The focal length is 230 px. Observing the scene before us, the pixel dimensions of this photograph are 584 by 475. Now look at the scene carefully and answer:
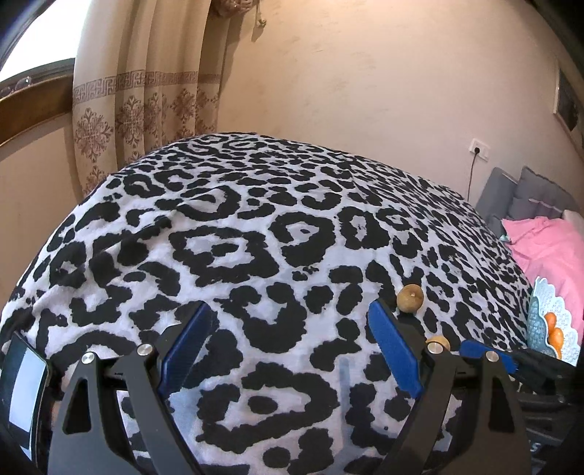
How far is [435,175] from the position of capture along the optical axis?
108.1cm

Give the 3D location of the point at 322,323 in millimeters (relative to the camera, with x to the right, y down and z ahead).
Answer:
(25, 62, 160)

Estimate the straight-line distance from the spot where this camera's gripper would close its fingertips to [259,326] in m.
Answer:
0.038

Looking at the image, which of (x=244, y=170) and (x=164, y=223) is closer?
(x=164, y=223)

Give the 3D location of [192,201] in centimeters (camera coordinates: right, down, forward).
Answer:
(-10.4, -4.2, 22.2)

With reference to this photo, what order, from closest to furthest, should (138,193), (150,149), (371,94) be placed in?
(138,193), (150,149), (371,94)

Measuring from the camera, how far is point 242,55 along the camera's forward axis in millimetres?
856

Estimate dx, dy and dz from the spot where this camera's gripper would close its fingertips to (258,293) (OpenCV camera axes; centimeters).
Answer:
(-2.4, 0.5, 4.0)

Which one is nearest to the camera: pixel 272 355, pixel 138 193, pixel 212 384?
pixel 212 384

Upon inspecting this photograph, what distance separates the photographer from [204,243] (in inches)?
7.72

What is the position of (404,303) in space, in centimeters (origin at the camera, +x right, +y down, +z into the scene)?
(10.0, 5.4, 17.2)

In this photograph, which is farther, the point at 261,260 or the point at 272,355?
the point at 261,260

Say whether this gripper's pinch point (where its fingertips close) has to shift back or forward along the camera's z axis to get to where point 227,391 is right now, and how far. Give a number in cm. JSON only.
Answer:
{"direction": "back", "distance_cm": 2.1}

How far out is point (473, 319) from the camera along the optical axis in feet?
0.588

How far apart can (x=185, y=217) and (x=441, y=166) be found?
135.8cm

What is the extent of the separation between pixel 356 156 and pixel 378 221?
264 millimetres

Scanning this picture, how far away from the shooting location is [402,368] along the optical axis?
0.070 metres

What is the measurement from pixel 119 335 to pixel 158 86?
0.707 metres

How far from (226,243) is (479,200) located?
5.300 feet

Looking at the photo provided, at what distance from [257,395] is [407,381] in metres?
0.089

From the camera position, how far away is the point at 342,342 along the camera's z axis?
0.150 meters

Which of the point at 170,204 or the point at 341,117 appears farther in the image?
the point at 341,117

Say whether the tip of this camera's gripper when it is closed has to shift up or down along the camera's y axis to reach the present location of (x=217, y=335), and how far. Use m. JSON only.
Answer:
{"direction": "down", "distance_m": 0.029}

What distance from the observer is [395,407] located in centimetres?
11.2

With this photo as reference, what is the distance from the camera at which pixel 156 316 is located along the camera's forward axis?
0.134 meters

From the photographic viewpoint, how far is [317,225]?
247 mm

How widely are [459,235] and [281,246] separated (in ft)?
1.033
